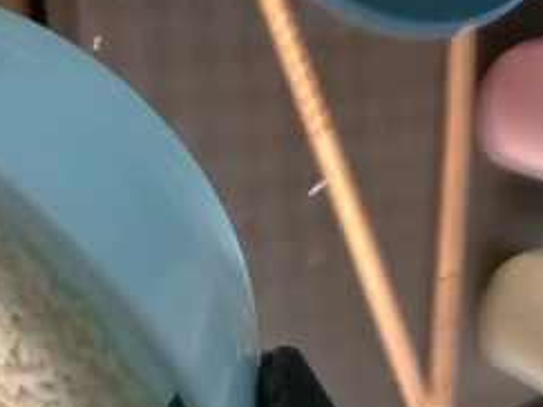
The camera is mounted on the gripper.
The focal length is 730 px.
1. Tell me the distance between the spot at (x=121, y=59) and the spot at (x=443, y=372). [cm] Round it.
about 21 centimeters
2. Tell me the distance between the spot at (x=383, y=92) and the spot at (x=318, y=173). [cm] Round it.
about 5 centimeters
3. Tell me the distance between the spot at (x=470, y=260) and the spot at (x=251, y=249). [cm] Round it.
about 13 centimeters
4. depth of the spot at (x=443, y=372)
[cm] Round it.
about 35 centimeters
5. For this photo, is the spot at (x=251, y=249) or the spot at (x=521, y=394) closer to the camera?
the spot at (x=251, y=249)
